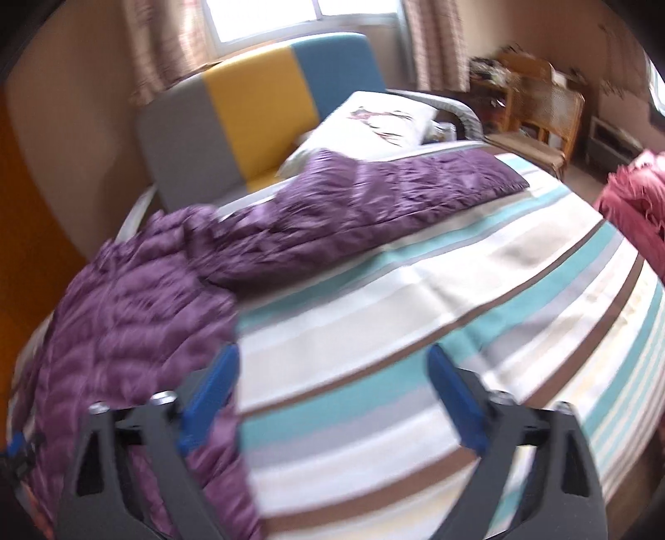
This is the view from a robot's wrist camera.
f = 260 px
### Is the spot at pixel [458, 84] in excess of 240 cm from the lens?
no

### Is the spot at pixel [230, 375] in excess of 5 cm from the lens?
yes

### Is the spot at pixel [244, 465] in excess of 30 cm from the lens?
no

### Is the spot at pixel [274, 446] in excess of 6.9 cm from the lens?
yes

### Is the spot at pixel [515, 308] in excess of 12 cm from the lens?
yes

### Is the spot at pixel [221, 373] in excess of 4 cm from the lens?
yes

